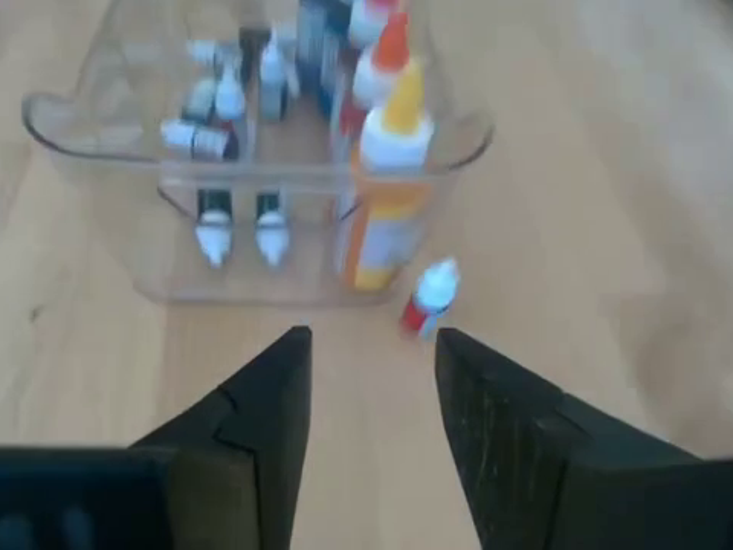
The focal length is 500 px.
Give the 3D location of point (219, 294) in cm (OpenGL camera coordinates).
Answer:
(-7.4, -1.0, -24.4)

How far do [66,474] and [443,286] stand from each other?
20.1 centimetres

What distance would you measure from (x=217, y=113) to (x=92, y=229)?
0.327ft

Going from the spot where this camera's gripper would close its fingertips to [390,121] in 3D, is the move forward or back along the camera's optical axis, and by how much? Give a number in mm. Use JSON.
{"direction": "forward", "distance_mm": 74}

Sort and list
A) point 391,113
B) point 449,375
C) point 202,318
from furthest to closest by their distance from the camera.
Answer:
point 202,318 → point 391,113 → point 449,375

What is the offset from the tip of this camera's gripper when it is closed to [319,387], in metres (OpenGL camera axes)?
(-0.023, -0.033, -0.116)

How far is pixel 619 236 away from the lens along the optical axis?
0.31 m

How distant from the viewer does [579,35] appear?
435mm

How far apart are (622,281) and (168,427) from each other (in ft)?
0.92

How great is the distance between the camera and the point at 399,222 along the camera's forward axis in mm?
210

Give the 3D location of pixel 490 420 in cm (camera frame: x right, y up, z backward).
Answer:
(1.9, -2.3, -7.9)

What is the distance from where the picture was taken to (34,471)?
0.03m

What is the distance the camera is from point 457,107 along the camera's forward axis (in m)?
0.35

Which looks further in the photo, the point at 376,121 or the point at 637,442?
the point at 376,121

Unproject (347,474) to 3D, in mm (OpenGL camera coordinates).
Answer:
(-8, -83, -206)

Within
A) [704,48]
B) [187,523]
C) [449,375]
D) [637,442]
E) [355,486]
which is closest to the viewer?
[187,523]

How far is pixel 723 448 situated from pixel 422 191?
7.29 inches

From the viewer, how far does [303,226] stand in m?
0.28

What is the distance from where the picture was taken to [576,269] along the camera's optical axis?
28.7cm

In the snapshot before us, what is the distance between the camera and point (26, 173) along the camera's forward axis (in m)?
0.27

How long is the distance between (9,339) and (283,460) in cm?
20.6

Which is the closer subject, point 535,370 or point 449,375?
point 449,375

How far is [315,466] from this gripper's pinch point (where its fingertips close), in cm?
11.7

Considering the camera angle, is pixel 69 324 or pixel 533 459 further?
pixel 69 324

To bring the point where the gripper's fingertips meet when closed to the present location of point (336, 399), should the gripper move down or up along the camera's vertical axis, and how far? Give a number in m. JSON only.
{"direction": "down", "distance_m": 0.038}

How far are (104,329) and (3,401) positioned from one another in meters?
0.05

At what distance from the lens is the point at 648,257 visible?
0.986ft
